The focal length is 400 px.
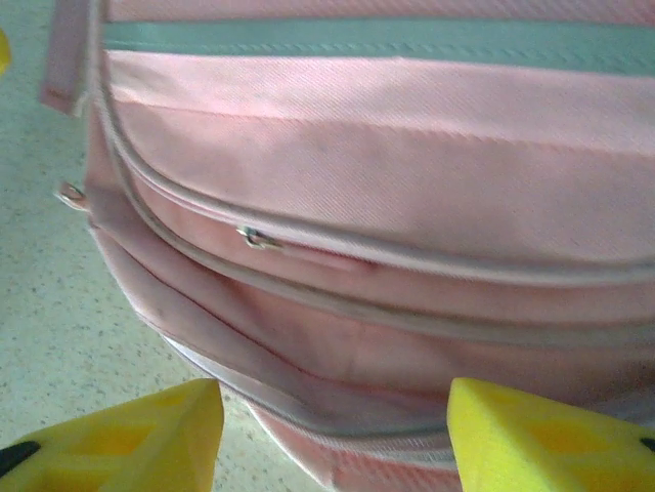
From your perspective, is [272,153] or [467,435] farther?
[272,153]

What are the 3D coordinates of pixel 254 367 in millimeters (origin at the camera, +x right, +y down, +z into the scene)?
(-25, 40, 135)

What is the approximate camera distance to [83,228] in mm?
275

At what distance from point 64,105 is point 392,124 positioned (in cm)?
28.7

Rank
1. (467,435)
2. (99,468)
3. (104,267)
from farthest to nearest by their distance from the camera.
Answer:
(104,267)
(467,435)
(99,468)

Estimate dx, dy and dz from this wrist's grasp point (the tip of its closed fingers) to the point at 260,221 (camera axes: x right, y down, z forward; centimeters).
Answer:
(-2.3, -4.3, 3.3)

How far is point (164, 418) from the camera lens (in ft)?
0.234

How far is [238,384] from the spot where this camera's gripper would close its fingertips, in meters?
0.054

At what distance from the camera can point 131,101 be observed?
0.148 metres

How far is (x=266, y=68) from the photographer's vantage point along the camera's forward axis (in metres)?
0.116

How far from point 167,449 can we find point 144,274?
0.339 ft

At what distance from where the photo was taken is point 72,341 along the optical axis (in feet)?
0.895

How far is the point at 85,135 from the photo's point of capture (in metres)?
0.280

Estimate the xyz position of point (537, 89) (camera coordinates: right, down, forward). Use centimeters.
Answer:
(4.7, -3.6, 8.9)

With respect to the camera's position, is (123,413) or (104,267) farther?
(104,267)

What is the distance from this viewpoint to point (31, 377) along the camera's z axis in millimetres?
285

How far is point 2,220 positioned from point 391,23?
0.340 meters

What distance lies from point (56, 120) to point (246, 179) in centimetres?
25.0

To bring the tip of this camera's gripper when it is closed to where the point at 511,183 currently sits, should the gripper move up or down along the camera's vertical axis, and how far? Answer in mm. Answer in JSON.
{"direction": "up", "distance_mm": 51}

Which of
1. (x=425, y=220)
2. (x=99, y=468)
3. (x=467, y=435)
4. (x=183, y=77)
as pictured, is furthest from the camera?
(x=183, y=77)

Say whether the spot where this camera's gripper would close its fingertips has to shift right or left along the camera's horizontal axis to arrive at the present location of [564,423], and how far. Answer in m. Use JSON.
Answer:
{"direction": "right", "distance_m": 0.040}

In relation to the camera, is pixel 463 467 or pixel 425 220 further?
pixel 425 220

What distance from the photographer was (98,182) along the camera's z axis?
17.3cm

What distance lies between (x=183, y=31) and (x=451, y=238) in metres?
0.109

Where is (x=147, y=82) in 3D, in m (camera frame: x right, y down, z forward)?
(-0.064, -0.059, 0.141)

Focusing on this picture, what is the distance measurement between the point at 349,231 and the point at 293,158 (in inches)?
1.11

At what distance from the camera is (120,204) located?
168 millimetres
